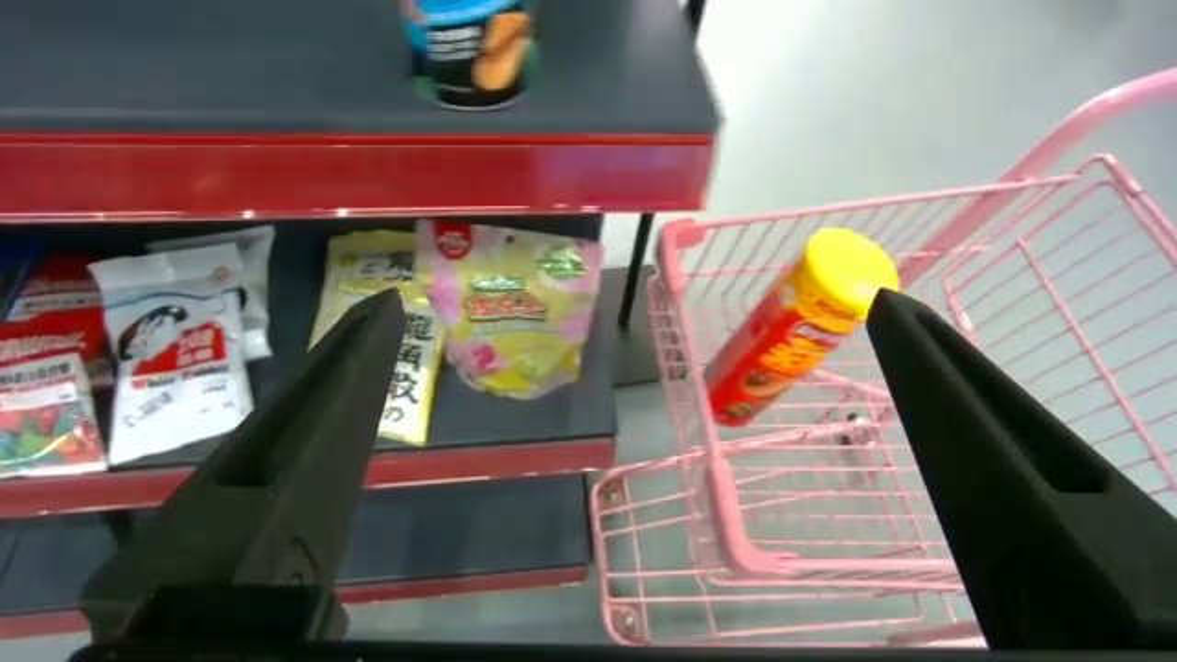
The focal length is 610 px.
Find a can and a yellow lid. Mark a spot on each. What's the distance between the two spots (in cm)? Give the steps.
Can: at (811, 311), depth ≈ 42.7 cm
Yellow lid: at (848, 263), depth ≈ 41.6 cm
Offset in the image plane ≈ 3.9 cm
Depth offset = 42.7 − 41.6 = 1.1 cm
Total distance = √(offset in the image plane² + depth offset²) = √(3.9² + 1.1²) = 4.1 cm
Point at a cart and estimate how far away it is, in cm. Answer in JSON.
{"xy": [782, 513], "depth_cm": 115.0}
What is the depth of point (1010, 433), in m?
0.089
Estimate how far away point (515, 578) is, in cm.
97.6
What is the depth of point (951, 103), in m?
2.003
